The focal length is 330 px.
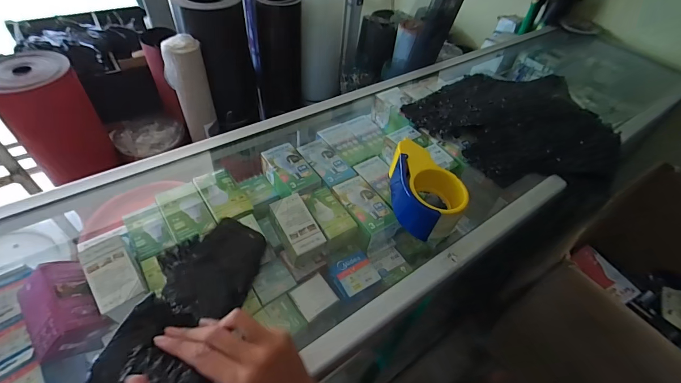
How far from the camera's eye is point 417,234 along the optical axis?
444 millimetres

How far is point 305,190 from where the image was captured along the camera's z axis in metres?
0.588

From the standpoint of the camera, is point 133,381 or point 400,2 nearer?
point 133,381

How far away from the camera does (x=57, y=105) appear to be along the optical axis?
3.719ft

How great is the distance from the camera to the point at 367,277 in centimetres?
52.5

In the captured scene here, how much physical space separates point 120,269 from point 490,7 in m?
1.565

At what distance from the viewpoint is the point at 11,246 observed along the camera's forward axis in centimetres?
79.5

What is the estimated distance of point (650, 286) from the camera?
902 millimetres

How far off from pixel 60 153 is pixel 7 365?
105.3cm

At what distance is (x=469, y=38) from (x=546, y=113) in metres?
1.034

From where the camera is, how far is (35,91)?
1061 millimetres

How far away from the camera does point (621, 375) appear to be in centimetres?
48.0

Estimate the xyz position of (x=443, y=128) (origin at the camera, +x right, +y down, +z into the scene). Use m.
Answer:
(0.190, -0.117, 0.612)

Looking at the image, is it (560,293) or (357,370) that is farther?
(357,370)

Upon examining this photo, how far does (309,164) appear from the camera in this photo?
630mm

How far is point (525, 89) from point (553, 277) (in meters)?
0.426

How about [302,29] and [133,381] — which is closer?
[133,381]

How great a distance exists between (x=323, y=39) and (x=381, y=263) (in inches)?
47.27

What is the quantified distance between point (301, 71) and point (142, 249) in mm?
1163

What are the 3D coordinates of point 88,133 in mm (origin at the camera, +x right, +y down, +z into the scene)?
(-958, -221, 1261)

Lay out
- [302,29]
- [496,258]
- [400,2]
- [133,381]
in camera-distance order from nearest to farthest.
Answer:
[133,381]
[496,258]
[302,29]
[400,2]

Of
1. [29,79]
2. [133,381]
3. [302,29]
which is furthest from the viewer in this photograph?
[302,29]

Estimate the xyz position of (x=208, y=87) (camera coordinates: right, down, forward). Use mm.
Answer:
(-510, -401, 1278)
